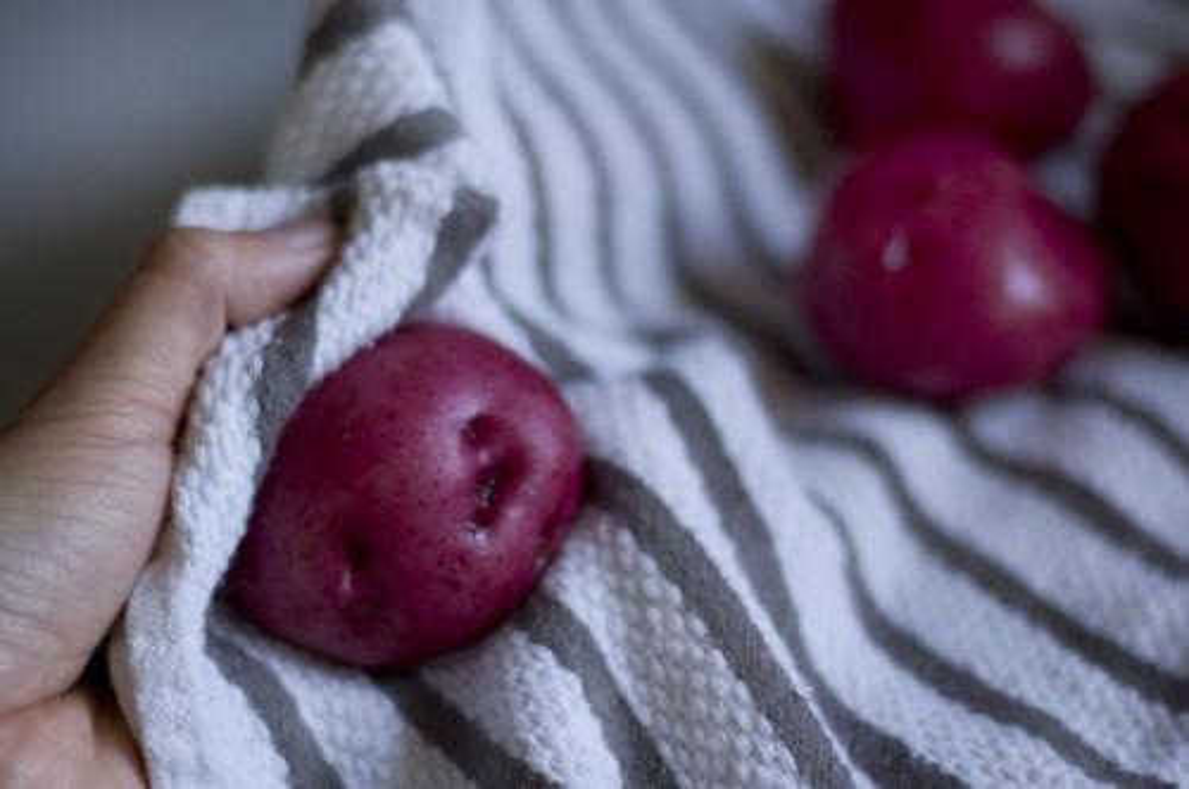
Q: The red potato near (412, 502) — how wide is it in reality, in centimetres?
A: 6.3 cm
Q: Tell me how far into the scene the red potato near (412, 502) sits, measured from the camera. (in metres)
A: 0.340 m
